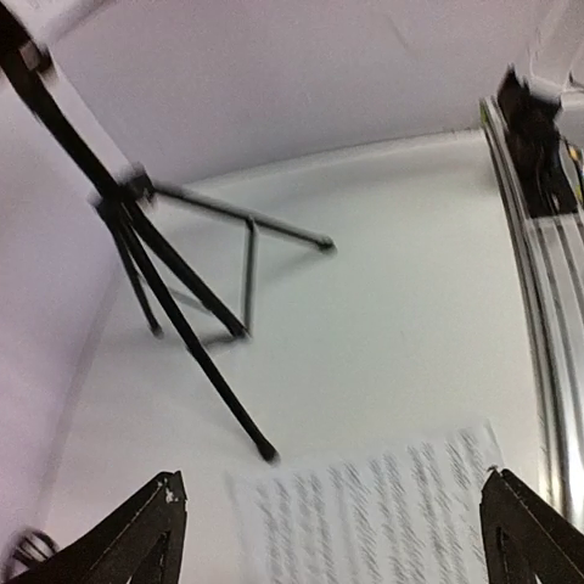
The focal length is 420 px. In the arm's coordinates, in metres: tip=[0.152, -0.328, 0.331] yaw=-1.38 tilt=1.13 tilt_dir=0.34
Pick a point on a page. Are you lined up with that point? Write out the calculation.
Page: at (391, 516)
Going straight down, the gripper lands at: (436, 539)
Offset right in the image: about -0.043 m
Offset up in the image: about 0.029 m
Image right, in the arm's axes = (cos(yaw), sin(yaw)) = (cos(-1.38), sin(-1.38)) = (0.190, -0.982)
Image up, in the arm's axes = (-sin(yaw), cos(yaw)) = (0.982, 0.190)
Move = offset right * image right + offset up * image up = -0.043 * (0.190, -0.982) + 0.029 * (0.982, 0.190) = (0.020, 0.048) m
Goal = tip + move = (0.152, -0.328) + (0.020, 0.048) = (0.172, -0.280) m
Distance to move = sqrt(0.020^2 + 0.048^2) = 0.052 m
Lined up (within 0.02 m)? 0.052 >= 0.02, so no
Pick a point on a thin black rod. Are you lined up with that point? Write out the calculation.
Thin black rod: at (140, 256)
Going straight down, the gripper lands at: (436, 539)
Offset right in the image: about -0.214 m
Offset up in the image: about 0.221 m
Image right, in the arm's axes = (cos(yaw), sin(yaw)) = (cos(-1.38), sin(-1.38)) = (0.190, -0.982)
Image up, in the arm's axes = (-sin(yaw), cos(yaw)) = (0.982, 0.190)
Move = offset right * image right + offset up * image up = -0.214 * (0.190, -0.982) + 0.221 * (0.982, 0.190) = (0.176, 0.252) m
Goal = tip + move = (0.152, -0.328) + (0.176, 0.252) = (0.328, -0.076) m
Distance to move = sqrt(0.176^2 + 0.252^2) = 0.307 m
Lined up (within 0.02 m)? 0.307 >= 0.02, so no
